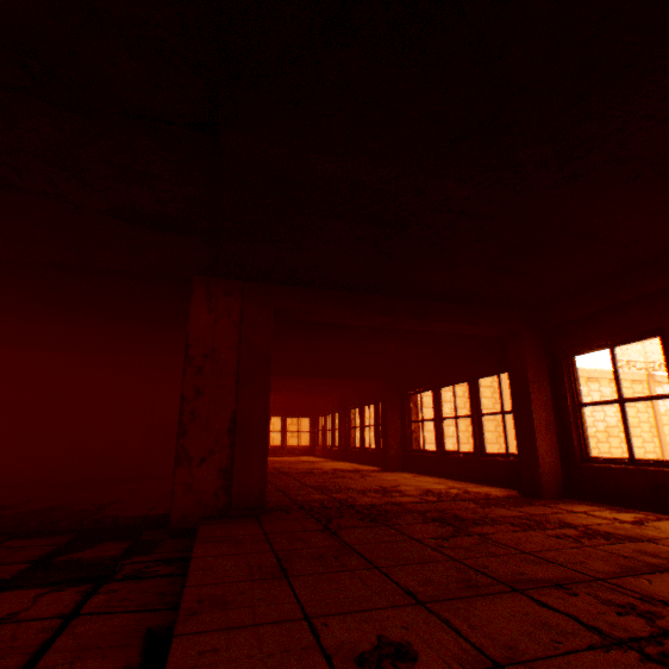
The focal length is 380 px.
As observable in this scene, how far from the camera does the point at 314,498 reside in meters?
5.09

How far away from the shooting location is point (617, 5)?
1.75 meters

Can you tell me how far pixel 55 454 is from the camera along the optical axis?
780 centimetres

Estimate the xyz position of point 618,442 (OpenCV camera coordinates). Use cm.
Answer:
(3758, 1430, 5010)

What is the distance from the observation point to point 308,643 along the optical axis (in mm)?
1435

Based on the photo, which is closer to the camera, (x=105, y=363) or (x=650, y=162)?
(x=650, y=162)

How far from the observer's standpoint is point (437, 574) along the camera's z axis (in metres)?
2.18

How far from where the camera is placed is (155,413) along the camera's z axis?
335 inches

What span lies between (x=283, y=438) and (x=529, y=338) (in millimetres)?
15123

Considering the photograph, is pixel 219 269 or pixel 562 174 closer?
pixel 562 174

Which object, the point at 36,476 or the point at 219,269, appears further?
the point at 36,476

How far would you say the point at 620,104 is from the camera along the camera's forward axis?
225 centimetres

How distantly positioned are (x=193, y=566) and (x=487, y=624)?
5.64ft

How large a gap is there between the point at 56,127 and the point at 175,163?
0.70 m

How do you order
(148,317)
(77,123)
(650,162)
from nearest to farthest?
(77,123)
(650,162)
(148,317)

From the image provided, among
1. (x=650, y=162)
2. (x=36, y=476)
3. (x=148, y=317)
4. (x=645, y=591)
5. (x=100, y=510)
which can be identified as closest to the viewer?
(x=645, y=591)

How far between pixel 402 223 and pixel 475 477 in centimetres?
554

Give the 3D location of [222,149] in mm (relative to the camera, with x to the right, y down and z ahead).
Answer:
(-754, -1237, 2583)

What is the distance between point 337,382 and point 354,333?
6.10 metres

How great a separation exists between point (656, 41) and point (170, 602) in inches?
150

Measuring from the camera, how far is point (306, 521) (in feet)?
11.8

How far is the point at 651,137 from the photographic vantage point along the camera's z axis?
98.5 inches

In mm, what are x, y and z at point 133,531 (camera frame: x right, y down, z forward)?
(-2059, 2024, 3857)
